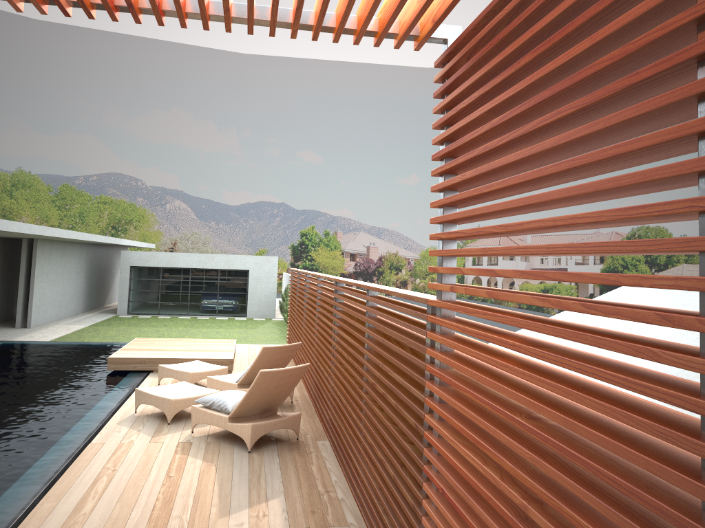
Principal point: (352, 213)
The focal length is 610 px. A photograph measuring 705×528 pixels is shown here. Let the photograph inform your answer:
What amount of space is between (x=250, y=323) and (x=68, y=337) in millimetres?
7856

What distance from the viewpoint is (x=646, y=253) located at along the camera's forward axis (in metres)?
1.55

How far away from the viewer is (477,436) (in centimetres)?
249

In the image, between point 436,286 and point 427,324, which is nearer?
point 436,286

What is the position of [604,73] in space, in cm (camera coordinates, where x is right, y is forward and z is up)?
(72, 174, 40)

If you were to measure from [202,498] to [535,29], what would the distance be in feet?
14.4

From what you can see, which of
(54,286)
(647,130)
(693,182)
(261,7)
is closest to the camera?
(693,182)

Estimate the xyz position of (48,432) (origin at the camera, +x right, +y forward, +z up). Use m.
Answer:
(-3.24, 6.50, -2.34)

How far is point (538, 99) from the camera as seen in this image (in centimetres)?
207

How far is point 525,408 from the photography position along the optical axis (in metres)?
2.27

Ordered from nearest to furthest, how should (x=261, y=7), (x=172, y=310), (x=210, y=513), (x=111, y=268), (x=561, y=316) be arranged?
(x=261, y=7) < (x=210, y=513) < (x=561, y=316) < (x=172, y=310) < (x=111, y=268)

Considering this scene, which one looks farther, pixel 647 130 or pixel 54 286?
pixel 54 286

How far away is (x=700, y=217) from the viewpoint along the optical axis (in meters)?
1.35

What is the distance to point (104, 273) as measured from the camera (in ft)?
99.0

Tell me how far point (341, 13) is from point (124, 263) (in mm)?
25696

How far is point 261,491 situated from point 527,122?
158 inches

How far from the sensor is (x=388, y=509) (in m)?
3.84

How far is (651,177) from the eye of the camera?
1463mm

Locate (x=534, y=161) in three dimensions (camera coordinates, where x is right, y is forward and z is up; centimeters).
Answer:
(66, 222, 19)

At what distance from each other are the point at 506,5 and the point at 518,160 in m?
0.72

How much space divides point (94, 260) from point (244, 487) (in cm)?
2541

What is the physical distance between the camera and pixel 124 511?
453 cm

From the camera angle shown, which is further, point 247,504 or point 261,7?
point 247,504
